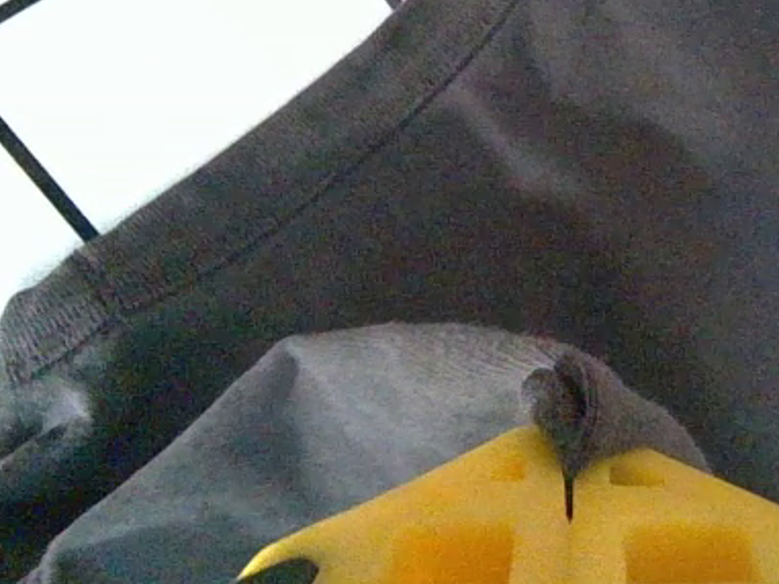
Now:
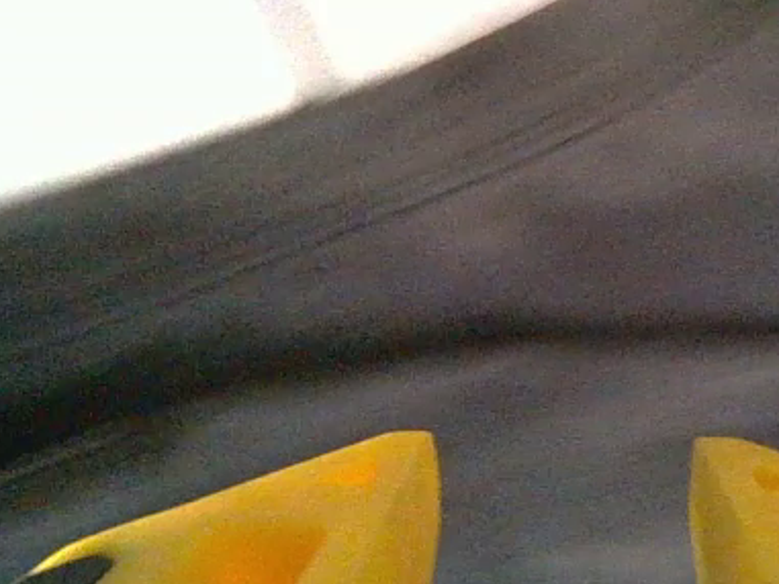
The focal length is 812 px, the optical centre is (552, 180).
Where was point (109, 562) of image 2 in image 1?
on the gripper
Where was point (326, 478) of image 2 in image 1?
on the gripper
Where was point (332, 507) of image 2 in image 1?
on the gripper
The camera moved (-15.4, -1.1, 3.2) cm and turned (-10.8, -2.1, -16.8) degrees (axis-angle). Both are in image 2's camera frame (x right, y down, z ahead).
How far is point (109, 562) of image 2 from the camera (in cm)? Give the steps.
Same point in image 1: it moves with the camera, so can't triangulate
Depth ≈ 6.3 cm
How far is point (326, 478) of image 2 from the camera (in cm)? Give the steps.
Same point in image 1: it moves with the camera, so can't triangulate
Depth ≈ 7.8 cm
